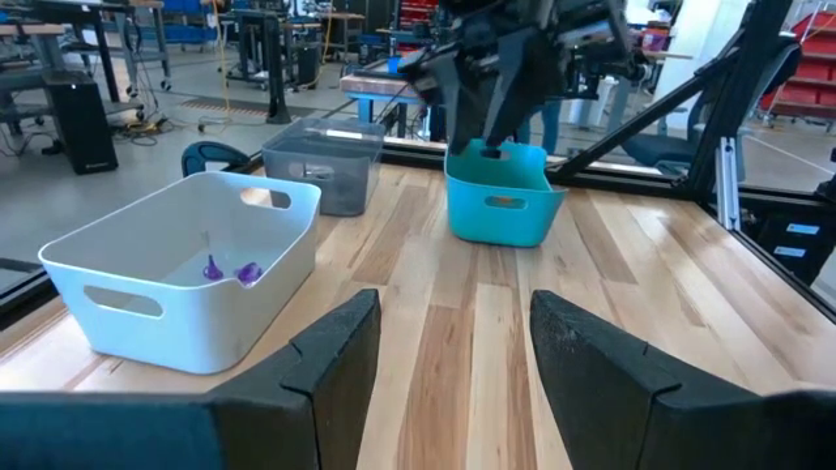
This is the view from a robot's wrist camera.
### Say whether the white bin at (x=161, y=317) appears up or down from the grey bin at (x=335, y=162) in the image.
down

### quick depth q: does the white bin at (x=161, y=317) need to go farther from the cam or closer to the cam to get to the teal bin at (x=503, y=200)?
farther

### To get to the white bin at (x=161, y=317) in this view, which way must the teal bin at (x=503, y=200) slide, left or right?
left

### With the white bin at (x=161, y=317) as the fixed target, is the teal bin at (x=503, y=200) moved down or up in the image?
down

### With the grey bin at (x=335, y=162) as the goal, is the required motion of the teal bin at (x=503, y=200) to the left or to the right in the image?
left

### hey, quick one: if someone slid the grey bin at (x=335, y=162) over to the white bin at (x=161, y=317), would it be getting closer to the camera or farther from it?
closer

